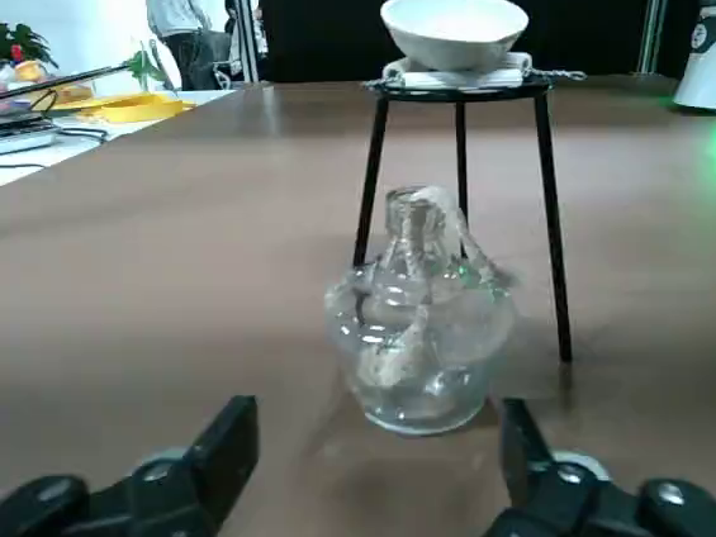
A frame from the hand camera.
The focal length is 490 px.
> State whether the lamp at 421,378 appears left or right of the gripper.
Easy: right.
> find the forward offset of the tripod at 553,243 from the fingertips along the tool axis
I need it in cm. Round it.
8 cm or so.
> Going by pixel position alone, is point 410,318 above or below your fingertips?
Point 410,318 appears above the fingertips in the image.
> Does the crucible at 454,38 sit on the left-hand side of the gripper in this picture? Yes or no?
no
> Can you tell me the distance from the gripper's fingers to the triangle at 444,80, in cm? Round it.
About 13 cm straight-line.
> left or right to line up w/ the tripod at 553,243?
Right.
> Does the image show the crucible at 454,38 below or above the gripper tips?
In the image, the crucible at 454,38 is above the gripper tips.
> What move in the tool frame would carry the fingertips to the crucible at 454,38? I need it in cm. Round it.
Move the gripper 3 cm right, 13 cm up and 6 cm forward.
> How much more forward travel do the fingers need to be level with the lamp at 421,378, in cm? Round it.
3 cm from the fingertips.
